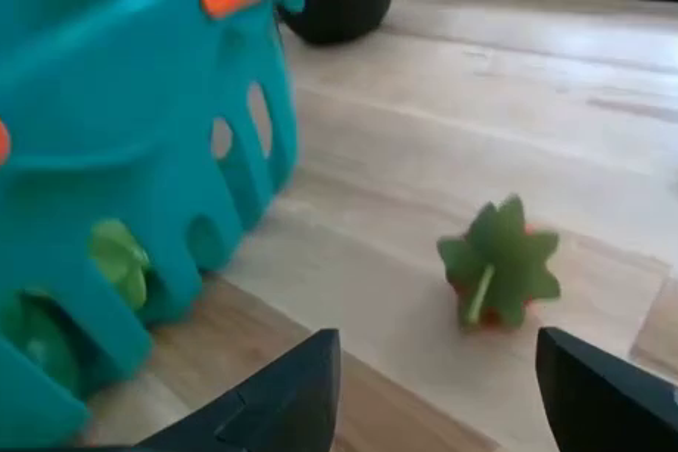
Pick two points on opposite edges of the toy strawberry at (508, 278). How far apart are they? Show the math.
Physical size ≈ 3.8 cm
Edges: (486, 204), (522, 321)
Size in the image = √((522 − 486)² + (321 − 204)²) = 122 px
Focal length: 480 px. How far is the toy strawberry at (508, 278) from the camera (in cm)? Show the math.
Depth = focal length × physical size / size in the image = 480 × 3.8 / 122 = 15.0 cm
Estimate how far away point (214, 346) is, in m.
0.17
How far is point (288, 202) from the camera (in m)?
0.23
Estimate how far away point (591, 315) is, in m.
0.16
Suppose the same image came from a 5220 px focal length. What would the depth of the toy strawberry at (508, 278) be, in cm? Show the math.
Depth = focal length × physical size / size in the image = 5220 × 3.8 / 122 = 162.6 cm
